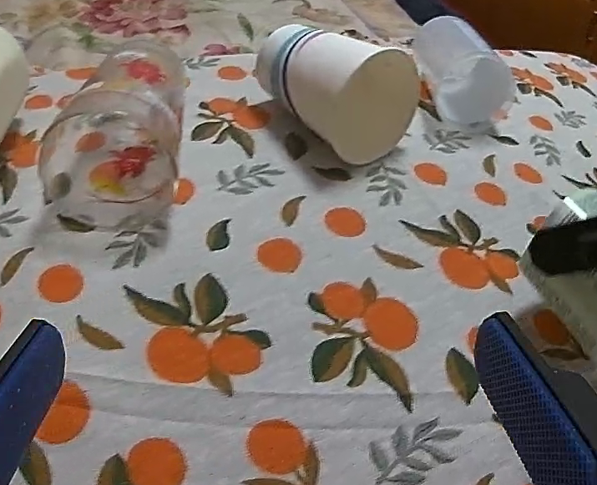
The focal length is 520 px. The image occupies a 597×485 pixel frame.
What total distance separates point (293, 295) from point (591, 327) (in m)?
0.127

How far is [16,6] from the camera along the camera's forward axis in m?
1.024

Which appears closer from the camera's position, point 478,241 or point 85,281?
point 85,281

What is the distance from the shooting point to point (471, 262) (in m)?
0.250

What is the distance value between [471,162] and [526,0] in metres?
1.634

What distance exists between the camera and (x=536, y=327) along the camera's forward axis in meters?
0.224

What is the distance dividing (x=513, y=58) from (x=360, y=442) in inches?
16.11

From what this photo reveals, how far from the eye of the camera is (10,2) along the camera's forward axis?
3.369 feet

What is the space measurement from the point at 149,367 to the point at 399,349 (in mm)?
101

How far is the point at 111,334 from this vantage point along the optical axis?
0.648 feet

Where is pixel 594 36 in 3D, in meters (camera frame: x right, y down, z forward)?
(0.943, -0.610, 1.320)

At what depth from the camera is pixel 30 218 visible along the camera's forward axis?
0.235 meters

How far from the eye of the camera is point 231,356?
199 millimetres

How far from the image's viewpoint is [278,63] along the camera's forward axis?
0.293m

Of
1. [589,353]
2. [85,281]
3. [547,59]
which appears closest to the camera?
[589,353]

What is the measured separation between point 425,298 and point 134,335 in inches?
5.07

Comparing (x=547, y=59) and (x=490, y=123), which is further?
(x=547, y=59)

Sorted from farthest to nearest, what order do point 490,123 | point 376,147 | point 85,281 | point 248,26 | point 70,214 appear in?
point 248,26
point 490,123
point 376,147
point 70,214
point 85,281

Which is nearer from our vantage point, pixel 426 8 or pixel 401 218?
pixel 401 218

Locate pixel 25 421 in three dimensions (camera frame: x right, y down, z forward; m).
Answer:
(-0.055, 0.038, 0.090)

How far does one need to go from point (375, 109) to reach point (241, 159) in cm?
8.0

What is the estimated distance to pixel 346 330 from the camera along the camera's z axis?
0.214 meters

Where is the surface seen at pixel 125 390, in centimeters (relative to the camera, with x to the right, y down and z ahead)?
(-6.4, 5.7, 18.1)
